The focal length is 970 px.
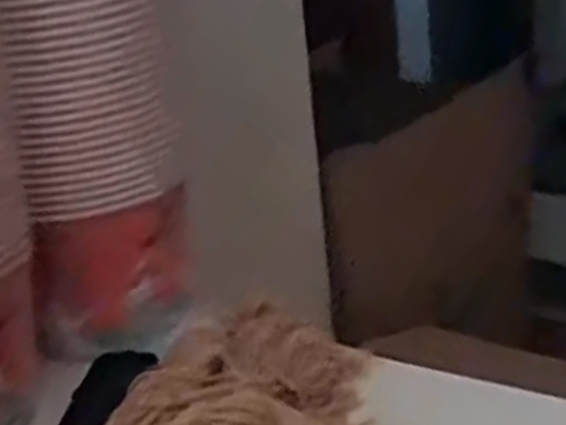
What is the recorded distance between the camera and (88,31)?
70.8 centimetres

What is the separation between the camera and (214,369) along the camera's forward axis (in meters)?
0.687

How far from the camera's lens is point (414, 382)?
771 millimetres

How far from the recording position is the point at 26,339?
72.7cm

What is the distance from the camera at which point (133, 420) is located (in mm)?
605

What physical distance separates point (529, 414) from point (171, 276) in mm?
315

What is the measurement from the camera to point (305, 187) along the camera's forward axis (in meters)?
1.405

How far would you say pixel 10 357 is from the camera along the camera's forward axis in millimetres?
693

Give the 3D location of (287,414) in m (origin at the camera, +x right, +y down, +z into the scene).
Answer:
(0.003, 0.122, 0.590)

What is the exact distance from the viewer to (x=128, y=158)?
74.9cm

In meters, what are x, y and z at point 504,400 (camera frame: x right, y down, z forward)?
(0.173, 0.146, 0.756)

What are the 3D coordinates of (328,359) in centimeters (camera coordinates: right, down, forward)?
(3.4, 11.0, 72.8)

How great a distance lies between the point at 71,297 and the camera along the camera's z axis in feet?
2.552

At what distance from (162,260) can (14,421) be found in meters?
0.198
